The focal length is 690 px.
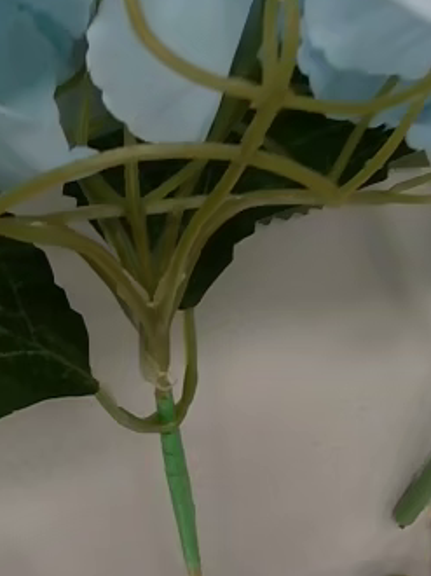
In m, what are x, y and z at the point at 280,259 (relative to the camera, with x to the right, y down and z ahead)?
(0.016, -0.007, 0.174)

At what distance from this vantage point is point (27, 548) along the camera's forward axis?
16.2cm

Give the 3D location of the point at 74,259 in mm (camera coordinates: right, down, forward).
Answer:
(-32, -7, 155)

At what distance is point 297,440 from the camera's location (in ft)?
0.601

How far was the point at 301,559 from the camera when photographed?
7.45 inches

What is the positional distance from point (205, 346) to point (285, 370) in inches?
0.92

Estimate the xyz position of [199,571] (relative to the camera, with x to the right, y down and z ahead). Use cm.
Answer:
(-0.4, 7.4, 17.9)

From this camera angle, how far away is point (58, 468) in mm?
162

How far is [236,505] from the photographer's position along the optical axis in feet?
0.590

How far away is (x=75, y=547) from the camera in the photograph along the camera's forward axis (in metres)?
0.167

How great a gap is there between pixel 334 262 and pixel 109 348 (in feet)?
0.203

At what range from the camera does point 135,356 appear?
0.539ft

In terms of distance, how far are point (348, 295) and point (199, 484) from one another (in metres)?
0.062

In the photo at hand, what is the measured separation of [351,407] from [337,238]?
0.046m

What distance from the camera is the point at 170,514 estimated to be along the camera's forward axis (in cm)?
17.4

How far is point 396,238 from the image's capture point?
0.604ft

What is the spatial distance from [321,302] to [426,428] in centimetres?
5.1
